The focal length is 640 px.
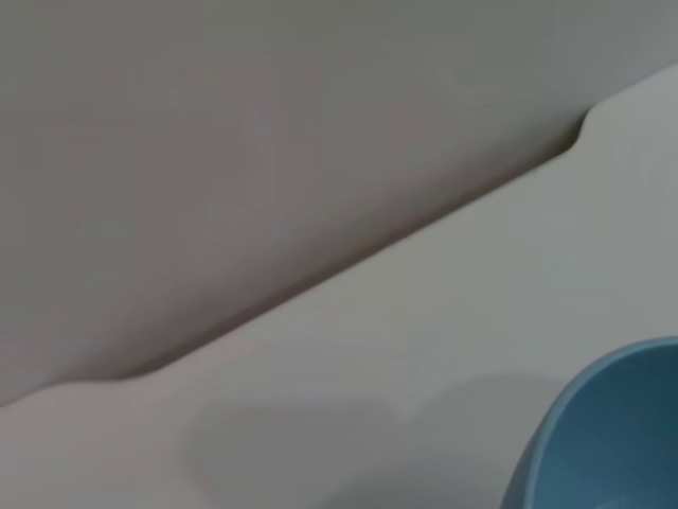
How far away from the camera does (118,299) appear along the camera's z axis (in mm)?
323

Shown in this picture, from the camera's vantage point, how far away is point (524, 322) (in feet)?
1.175

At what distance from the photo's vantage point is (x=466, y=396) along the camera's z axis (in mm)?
332

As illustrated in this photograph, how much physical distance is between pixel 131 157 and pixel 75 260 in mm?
57

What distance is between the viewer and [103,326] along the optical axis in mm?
331

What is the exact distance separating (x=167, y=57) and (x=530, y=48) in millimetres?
220

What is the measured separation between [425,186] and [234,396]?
17.7 centimetres

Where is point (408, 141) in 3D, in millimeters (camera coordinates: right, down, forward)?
(43, -66, 367)

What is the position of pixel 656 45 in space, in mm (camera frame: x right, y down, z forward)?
(226, -148, 454)

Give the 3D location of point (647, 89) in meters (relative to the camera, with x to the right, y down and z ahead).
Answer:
(0.230, -0.122, 0.475)

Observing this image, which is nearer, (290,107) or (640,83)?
(290,107)

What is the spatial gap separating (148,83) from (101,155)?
0.117ft

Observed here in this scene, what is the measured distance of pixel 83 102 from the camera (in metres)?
0.240

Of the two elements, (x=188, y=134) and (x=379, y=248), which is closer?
(x=188, y=134)

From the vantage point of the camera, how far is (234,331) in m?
0.360

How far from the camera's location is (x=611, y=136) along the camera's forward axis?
0.447m

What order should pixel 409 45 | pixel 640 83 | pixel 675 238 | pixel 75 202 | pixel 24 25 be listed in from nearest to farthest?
pixel 24 25, pixel 75 202, pixel 409 45, pixel 675 238, pixel 640 83

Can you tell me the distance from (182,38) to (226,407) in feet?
0.598

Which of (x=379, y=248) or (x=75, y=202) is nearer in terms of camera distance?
(x=75, y=202)

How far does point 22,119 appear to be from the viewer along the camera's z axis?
0.762 feet

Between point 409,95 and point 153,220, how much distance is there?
14.7 cm

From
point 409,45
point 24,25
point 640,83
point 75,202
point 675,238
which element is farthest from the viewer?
point 640,83

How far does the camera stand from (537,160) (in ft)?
1.550
